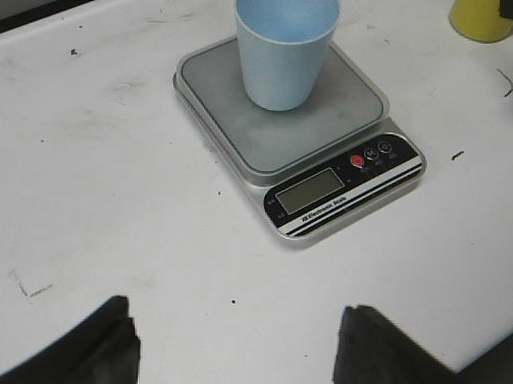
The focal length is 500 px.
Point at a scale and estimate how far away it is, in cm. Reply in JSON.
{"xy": [321, 163], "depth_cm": 41.3}
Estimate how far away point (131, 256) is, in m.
0.389
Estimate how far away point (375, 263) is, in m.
0.393
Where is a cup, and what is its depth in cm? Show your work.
Location: (271, 86)
Edges: (240, 55), (324, 55)
Size in pixels = 324 - 240 = 84 px
True size ≈ 6.3 cm
Distance from the camera = focal length × true size / size in pixels = 500 × 6.3 / 84 = 37.5 cm
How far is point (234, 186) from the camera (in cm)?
42.3
